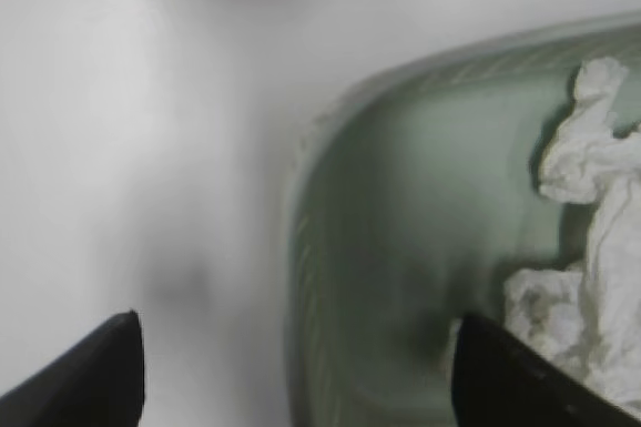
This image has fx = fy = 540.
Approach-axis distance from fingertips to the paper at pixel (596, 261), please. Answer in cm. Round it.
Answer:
6 centimetres forward.
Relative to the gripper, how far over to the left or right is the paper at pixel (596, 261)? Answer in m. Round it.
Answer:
Just about 0.10 metres right.
